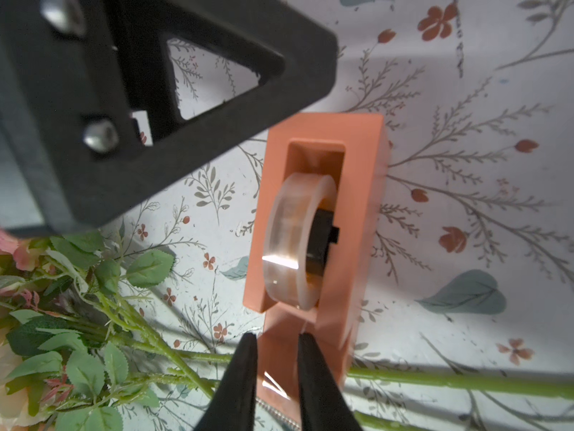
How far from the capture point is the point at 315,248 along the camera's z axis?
0.086 m

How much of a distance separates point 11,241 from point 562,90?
1.301ft

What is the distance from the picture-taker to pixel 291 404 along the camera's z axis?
9.3cm

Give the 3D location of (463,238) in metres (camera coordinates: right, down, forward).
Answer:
(0.084, 0.010, 0.118)

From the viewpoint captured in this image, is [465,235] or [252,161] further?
[252,161]

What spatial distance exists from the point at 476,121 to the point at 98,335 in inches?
12.69

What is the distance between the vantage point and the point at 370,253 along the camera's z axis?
0.431ft

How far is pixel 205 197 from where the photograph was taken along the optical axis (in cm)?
18.8

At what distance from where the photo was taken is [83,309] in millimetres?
266

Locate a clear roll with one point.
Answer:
[294,239]

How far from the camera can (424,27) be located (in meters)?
0.124

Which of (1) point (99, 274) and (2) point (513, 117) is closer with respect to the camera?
(2) point (513, 117)

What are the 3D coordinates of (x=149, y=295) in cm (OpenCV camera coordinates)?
(-12.8, 6.9, 21.8)

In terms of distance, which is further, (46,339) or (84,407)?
(46,339)

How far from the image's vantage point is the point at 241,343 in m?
0.086

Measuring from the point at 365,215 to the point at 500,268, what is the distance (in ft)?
0.258

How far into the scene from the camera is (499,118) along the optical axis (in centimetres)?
11.2

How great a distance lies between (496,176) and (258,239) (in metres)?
0.111
